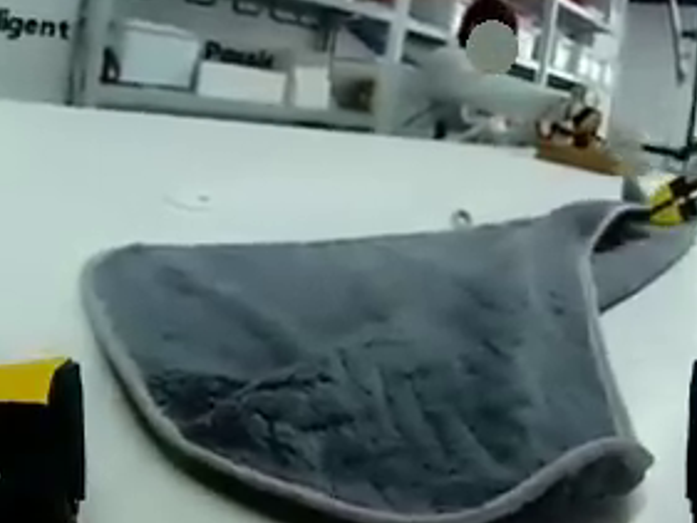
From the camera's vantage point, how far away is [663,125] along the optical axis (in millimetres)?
5195

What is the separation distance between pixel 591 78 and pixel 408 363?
454.3 cm

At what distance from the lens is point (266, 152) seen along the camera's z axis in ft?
2.471

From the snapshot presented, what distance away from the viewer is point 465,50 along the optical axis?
1.811 m

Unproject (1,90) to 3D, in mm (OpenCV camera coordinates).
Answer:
(-1683, -701, 2027)

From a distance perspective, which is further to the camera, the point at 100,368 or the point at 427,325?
the point at 427,325

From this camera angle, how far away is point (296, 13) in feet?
9.332

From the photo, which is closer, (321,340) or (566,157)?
(321,340)

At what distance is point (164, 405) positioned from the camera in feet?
0.562

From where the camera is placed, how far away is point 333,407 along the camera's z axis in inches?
7.36

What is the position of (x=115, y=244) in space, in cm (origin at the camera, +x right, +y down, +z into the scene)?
(-14.4, -0.5, 30.6)

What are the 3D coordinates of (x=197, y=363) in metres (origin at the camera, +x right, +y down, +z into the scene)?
(-0.058, 0.041, 0.197)

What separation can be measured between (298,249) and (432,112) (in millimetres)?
1571

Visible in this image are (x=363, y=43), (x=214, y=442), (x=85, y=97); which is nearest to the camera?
(x=214, y=442)

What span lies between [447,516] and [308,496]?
39 mm

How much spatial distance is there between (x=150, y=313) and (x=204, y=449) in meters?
0.091

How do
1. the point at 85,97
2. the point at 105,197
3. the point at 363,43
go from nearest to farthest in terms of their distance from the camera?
the point at 105,197
the point at 85,97
the point at 363,43

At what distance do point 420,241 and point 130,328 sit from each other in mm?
259

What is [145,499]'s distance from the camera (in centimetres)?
13.1

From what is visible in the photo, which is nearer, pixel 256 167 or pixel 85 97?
pixel 256 167

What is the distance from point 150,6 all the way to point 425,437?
8.935 ft

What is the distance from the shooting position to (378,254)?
1.202 ft

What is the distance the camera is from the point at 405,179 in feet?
2.370
